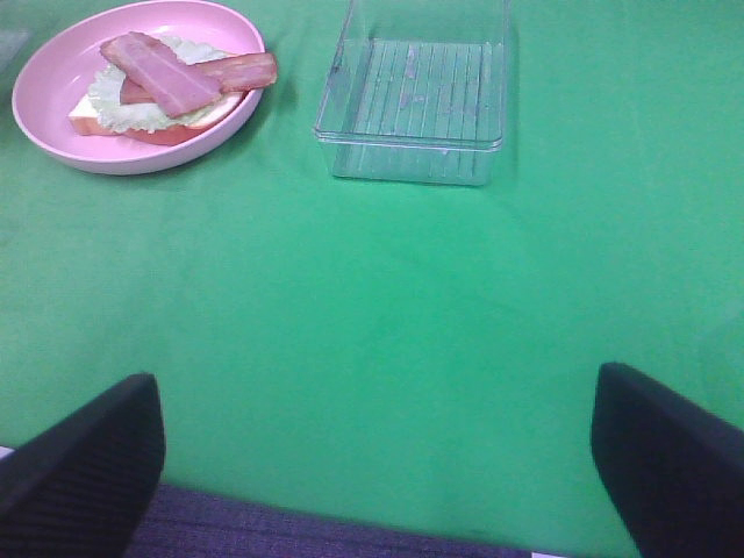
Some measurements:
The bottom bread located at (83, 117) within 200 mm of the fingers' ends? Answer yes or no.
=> no
